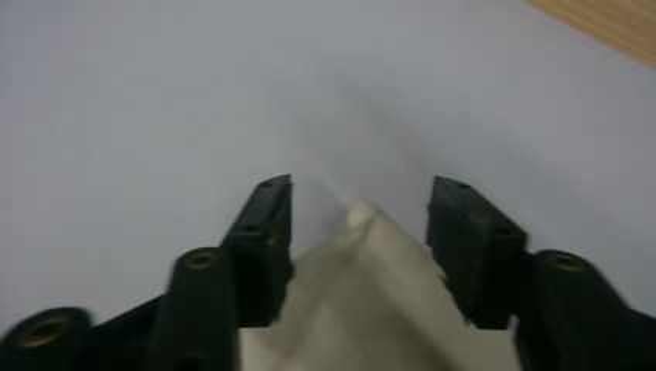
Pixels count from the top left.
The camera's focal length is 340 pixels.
Query: Which sits further from the lens, point (161, 241) or the white cloth seen at (364, 309)?
A) the white cloth seen at (364, 309)
B) point (161, 241)
Result: B) point (161, 241)
Query: Distance of point (336, 138) from the lens?
A) 0.085 m
B) 0.146 m
C) 0.050 m
D) 0.029 m
Result: B) 0.146 m
Query: Find the difference in distance from the camera, point (59, 73) versus point (76, 294).
A) 0.102 m
B) 0.028 m
C) 0.054 m
D) 0.196 m
Result: C) 0.054 m
Query: Is point (494, 350) nearer to the camera than point (509, 207), or the other way round?
A) point (494, 350)
B) point (509, 207)
Result: A) point (494, 350)
Query: Range to point (384, 146)?
A) 0.065 m
B) 0.142 m
Result: B) 0.142 m
Query: If I drew a straight line from point (384, 146) to the white cloth seen at (364, 309), how long would it be?
A) 0.039 m
B) 0.069 m
Result: B) 0.069 m
